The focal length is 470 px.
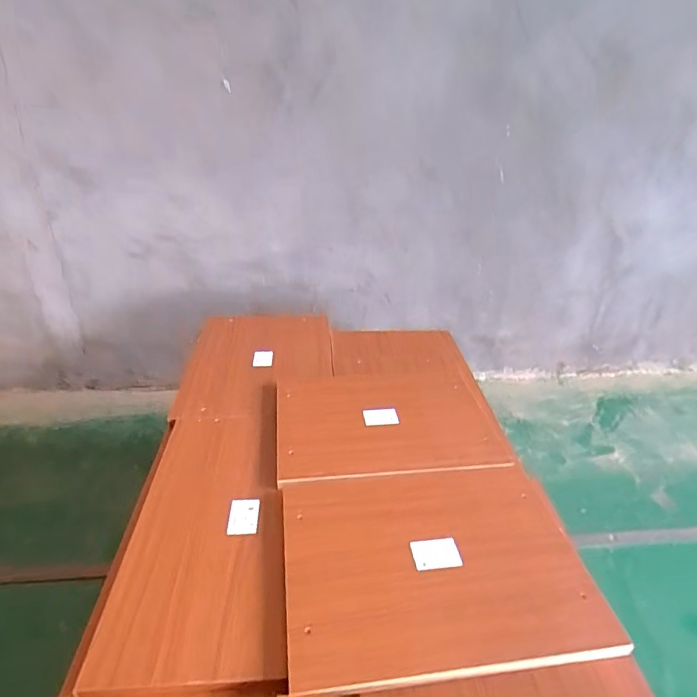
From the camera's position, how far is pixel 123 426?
1.667 metres

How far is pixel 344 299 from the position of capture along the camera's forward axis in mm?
1785

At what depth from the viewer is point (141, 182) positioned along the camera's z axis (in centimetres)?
149.6

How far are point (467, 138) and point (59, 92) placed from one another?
4.259ft

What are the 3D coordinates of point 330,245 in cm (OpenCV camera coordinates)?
(-6.3, -36.1, 166.1)

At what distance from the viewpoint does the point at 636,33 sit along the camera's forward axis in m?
1.593

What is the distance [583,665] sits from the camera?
54.0 cm

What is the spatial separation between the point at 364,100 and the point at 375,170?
0.683 ft

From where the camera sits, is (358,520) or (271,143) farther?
(271,143)

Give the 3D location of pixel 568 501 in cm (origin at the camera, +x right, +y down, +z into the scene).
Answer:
(68.8, 47.6, 148.1)

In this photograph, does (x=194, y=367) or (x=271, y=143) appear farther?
(x=271, y=143)

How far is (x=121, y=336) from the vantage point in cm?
168.2

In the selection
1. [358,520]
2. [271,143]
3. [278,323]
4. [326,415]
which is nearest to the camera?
[358,520]

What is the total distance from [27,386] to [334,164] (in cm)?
141.7

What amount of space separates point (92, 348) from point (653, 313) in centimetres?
230.6

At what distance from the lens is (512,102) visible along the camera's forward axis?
5.302 ft

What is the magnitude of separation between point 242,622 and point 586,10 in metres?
1.900

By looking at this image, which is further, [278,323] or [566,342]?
[566,342]

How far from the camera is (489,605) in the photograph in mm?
586

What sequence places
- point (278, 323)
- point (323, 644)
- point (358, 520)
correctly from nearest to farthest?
point (323, 644)
point (358, 520)
point (278, 323)

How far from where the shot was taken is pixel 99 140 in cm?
144.2

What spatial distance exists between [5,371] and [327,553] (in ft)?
5.509

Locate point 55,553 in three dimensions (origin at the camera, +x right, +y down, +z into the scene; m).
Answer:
(-0.786, 0.549, 1.271)
